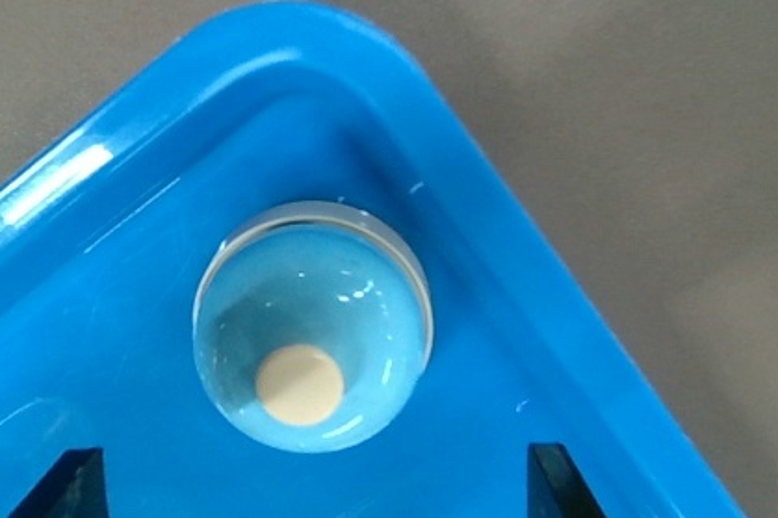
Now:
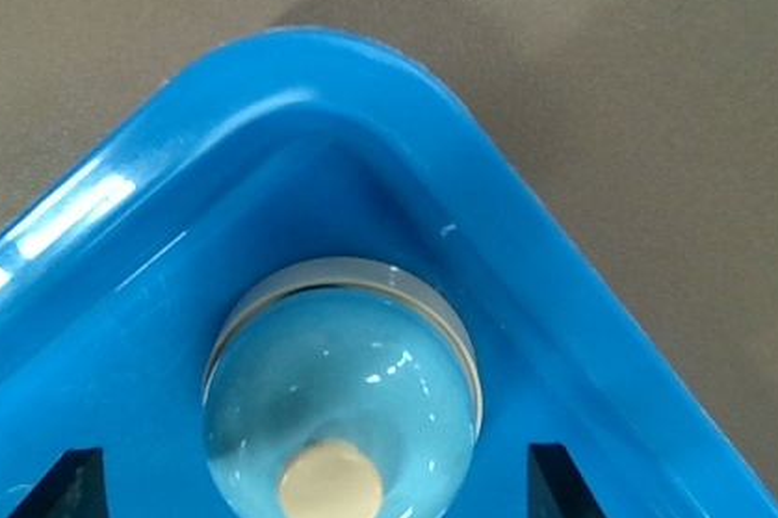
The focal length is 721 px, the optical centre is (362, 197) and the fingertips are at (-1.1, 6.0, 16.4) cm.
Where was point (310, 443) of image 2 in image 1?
[284, 347]
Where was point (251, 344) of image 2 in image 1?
[239, 267]
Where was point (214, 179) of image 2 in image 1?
[211, 128]
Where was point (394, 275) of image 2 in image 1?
[364, 218]
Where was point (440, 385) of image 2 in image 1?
[398, 309]
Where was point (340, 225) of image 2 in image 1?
[321, 173]
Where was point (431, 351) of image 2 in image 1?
[392, 281]
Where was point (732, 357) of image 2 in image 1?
[650, 303]
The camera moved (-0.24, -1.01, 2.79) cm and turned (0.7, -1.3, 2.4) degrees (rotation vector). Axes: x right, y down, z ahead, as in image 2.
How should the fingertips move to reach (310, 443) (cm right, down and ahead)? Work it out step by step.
Match in image 1: (284, 347)
Lens distortion: small
Corrected for the turn = (284, 347) rotated by (-0.7, 1.3, -2.4) degrees = (307, 359)
Parallax in y = 359 - 443 = -84 px
Pixels from centre = 359 - 197 = 162 px
Depth = (focal length × move down - pixels from centre × move ahead) / parallax = (721 × (-1.01) - 162 × 2.79) / (-84) = (-728.21 - 451.98) / (-84) = -1180.19 / (-84) = 14.0 cm
Right of the camera = (x - centre x) × depth / focal length = (310 - 362) × 14.0 / 721 = -1.0 cm
Down from the camera = (y - centre y) × depth / focal length = (443 - 197) × 14.0 / 721 = 4.8 cm
From the fingertips = (right, down, depth) - fingertips = (-1.0, 4.8, 14.0) - (-1.1, 6.0, 16.4) = (0.1, -1.2, -2.4) cm
Between the fingers? maybe
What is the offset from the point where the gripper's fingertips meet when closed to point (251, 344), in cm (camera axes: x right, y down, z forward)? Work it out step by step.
Match in image 1: (239, 267)
Lens distortion: small
Corrected for the turn = (239, 267) rotated by (-0.7, 1.3, -2.4) degrees = (259, 280)
Parallax in y = 280 - 344 = -64 px
Pixels from centre = 280 - 197 = 83 px
Depth = (focal length × move down - pixels from centre × move ahead) / parallax = (721 × (-1.01) - 83 × 2.79) / (-64) = (-728.21 - 231.57) / (-64) = -959.78 / (-64) = 15.0 cm
Right of the camera = (x - centre x) × depth / focal length = (251 - 362) × 15.0 / 721 = -2.3 cm
Down from the camera = (y - centre y) × depth / focal length = (344 - 197) × 15.0 / 721 = 3.1 cm
From the fingertips = (right, down, depth) - fingertips = (-2.3, 3.1, 15.0) - (-1.1, 6.0, 16.4) = (-1.2, -2.9, -1.4) cm
Between the fingers? no
